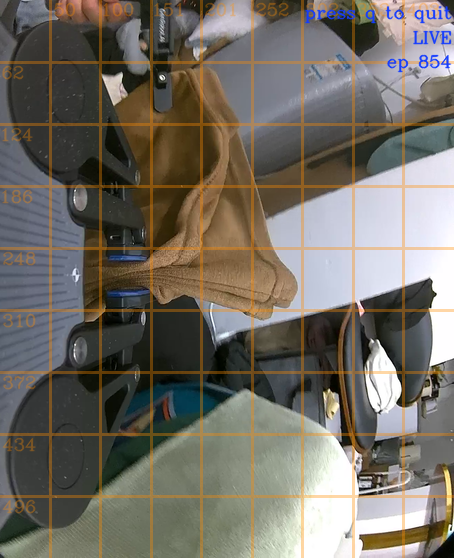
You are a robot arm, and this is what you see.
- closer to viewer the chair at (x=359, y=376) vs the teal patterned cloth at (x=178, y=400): the teal patterned cloth
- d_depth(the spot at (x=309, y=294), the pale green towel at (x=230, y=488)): 40.9 cm
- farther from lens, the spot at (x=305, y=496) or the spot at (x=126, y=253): the spot at (x=305, y=496)
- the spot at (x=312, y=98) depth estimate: 62.3 cm
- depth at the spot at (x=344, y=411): 61.8 cm
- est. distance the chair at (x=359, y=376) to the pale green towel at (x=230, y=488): 67.4 cm
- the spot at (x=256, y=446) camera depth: 21.9 cm
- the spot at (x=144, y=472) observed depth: 18.0 cm
